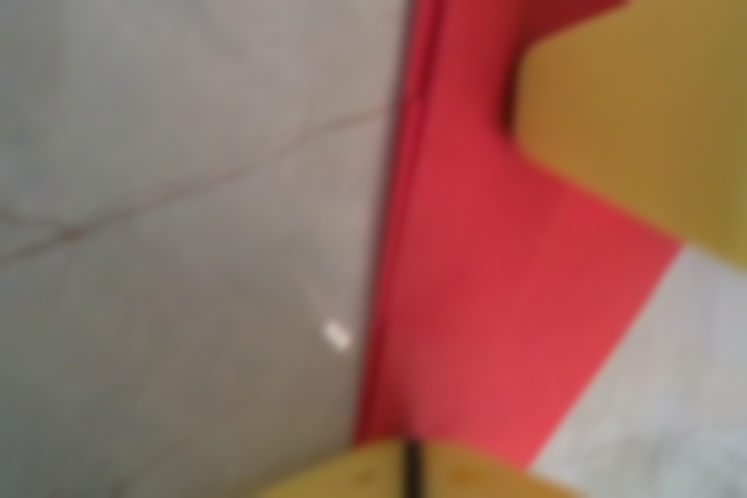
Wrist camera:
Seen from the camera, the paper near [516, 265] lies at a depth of 99 millimetres.
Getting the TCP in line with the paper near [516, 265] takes 16 millimetres to the right and 24 millimetres up.
